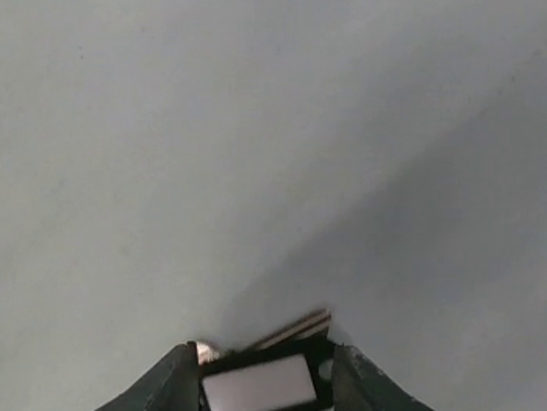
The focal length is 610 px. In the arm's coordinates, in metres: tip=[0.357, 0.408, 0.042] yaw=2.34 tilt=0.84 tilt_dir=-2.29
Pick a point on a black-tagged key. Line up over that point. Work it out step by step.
Black-tagged key: at (263, 391)
Spot straight below the gripper: (275, 339)
Offset right in the image ~ -0.004 m
Offset up in the image ~ -0.016 m
Image right, in the arm's axes = (cos(yaw), sin(yaw)) = (cos(2.34), sin(2.34)) = (-0.696, 0.718)
Image up, in the arm's axes = (-sin(yaw), cos(yaw)) = (-0.718, -0.696)
Move = offset right * image right + offset up * image up = -0.004 * (-0.696, 0.718) + (-0.016) * (-0.718, -0.696) = (0.014, 0.008) m
Target = tip + move = (0.357, 0.408) + (0.014, 0.008) = (0.371, 0.416) m
Distance to move = sqrt(0.014**2 + 0.008**2) = 0.016 m
Lined up to begin with (within 0.02 m)? 0.016 < 0.02, so yes
